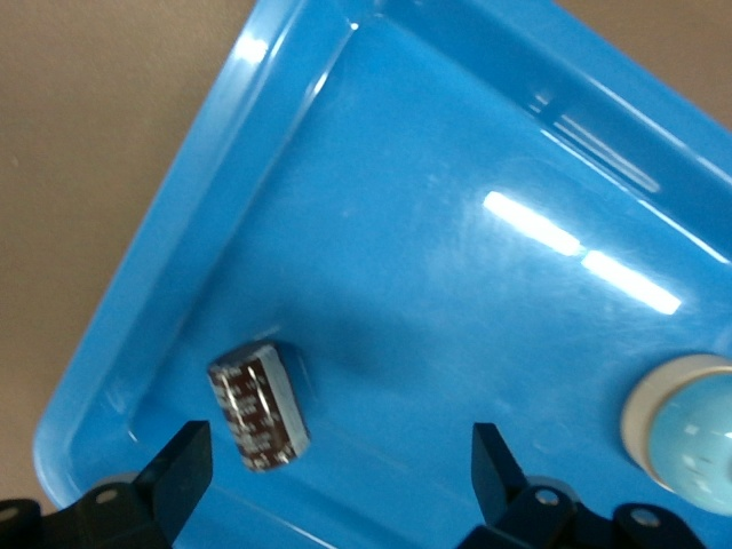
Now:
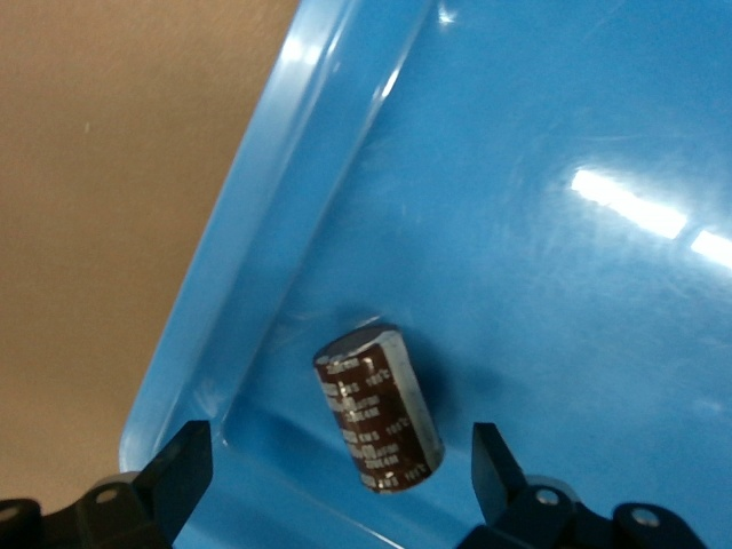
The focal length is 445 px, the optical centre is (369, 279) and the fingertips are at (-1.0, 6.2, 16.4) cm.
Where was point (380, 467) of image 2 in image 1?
[256, 452]
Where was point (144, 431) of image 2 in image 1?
[59, 426]
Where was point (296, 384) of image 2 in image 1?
[195, 385]
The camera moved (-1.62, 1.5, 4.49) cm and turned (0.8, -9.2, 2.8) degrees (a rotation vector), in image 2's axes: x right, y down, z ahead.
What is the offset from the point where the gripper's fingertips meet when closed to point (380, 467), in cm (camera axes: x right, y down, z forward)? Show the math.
Match in image 1: (256, 452)
Lens distortion: small
With the camera's turn undone = (256, 452) rotated by (-0.8, 9.2, -2.8) degrees = (338, 458)
Parallax in x = 338 - 380 = -42 px
Pixels from centre = 338 - 369 = -31 px
Depth = (focal length * move right - pixels from centre * move ahead) / parallax = (445 * (-1.62) - (-31) * 4.49) / (-42) = (-720.9 - (-139.19)) / (-42) = -581.71 / (-42) = 13.9 cm
Right of the camera = (x - centre x) * depth / focal length = (380 - 369) * 13.9 / 445 = 0.3 cm
Down from the camera = (y - centre y) * depth / focal length = (467 - 279) * 13.9 / 445 = 5.9 cm
From the fingertips = (right, down, depth) - fingertips = (0.3, 5.9, 13.9) - (-1.0, 6.2, 16.4) = (1.3, -0.3, -2.5) cm
If I closed now, would that point be between the fingertips? yes
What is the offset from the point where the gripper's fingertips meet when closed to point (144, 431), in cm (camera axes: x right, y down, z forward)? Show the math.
Match in image 1: (59, 426)
Lens distortion: small, but the point shifts too little to triangulate reliably
Depth ≈ 14.5 cm
Right of the camera = (x - centre x) * depth / focal length = (144 - 369) * 14.5 / 445 = -7.3 cm
Down from the camera = (y - centre y) * depth / focal length = (431 - 279) * 14.5 / 445 = 5.0 cm
From the fingertips = (right, down, depth) - fingertips = (-7.3, 5.0, 14.5) - (-1.0, 6.2, 16.4) = (-6.3, -1.2, -1.9) cm
If I closed now, would that point be between the fingertips? no
